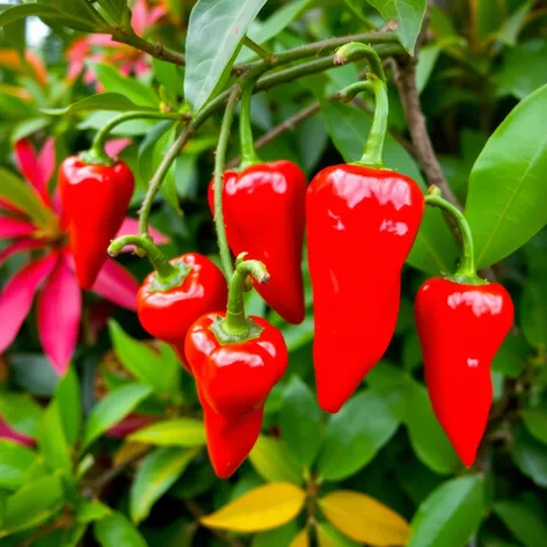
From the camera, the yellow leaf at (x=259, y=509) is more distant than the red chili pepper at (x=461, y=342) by 7.4 centimeters.
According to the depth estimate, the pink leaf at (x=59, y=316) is 37.9 centimeters from the camera.
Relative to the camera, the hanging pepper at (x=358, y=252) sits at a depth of 23.2 centimeters.
